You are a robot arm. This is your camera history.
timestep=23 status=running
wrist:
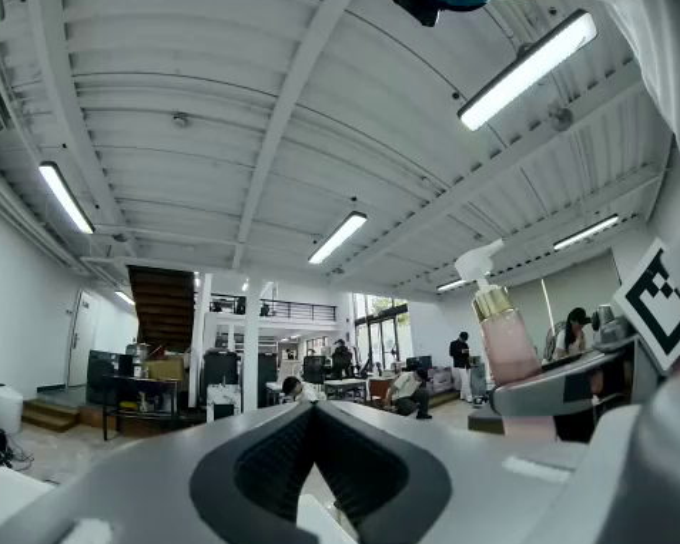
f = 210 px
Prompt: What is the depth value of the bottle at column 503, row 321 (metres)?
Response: Somewhere near 0.17 m.

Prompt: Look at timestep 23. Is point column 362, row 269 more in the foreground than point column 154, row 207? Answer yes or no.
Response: No.

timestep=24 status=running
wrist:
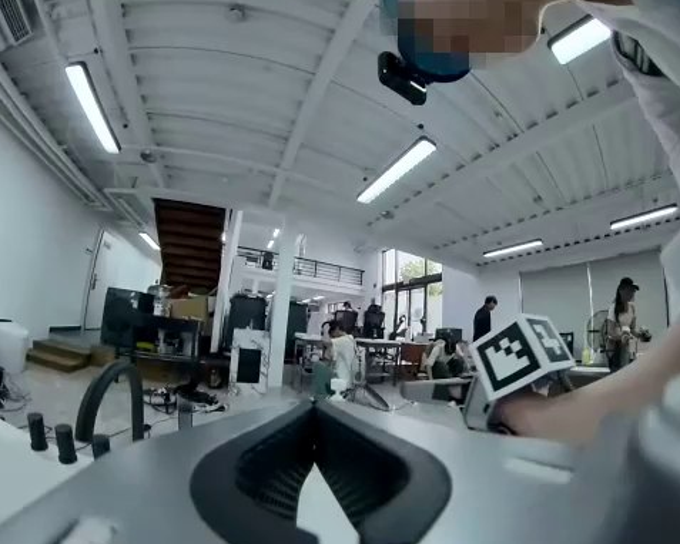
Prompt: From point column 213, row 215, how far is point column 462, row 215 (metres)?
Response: Roughly 4.21 m in a straight line.

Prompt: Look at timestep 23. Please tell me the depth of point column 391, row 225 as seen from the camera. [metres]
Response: Depth: 2.91 m.

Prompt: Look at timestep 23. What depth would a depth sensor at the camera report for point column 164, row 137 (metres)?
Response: 1.32 m from the camera.

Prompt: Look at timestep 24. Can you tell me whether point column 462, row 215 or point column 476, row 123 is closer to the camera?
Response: Point column 476, row 123, I think.

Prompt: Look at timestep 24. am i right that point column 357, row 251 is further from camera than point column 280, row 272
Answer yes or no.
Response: Yes.

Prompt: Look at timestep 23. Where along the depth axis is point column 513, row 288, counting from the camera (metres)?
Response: 4.96 m from the camera.

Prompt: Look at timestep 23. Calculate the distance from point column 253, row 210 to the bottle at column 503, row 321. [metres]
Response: ~2.36 m

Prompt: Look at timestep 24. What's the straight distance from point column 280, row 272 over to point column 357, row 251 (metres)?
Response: About 3.09 m, straight-line.

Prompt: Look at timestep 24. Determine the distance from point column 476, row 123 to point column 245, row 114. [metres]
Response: Looks like 2.22 m.

